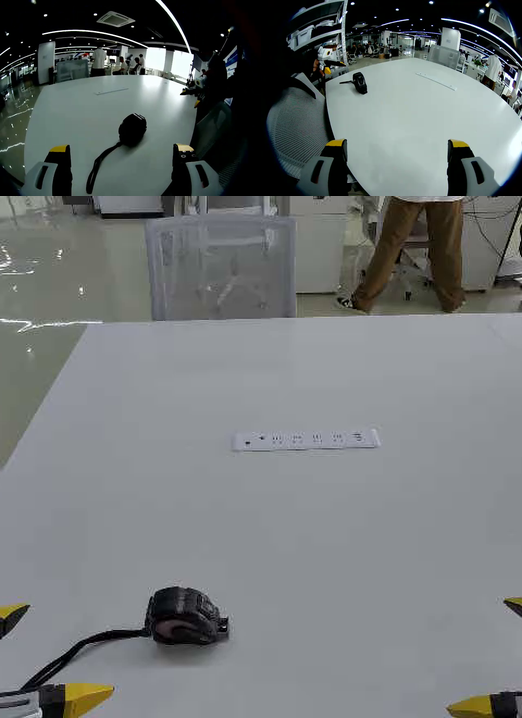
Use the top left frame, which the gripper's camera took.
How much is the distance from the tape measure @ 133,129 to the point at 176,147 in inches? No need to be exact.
6
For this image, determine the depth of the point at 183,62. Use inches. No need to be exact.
161
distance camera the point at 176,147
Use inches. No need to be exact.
3
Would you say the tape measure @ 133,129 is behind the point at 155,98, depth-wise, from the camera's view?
no
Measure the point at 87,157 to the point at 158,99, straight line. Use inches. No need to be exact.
22
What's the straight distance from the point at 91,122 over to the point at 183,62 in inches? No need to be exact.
235
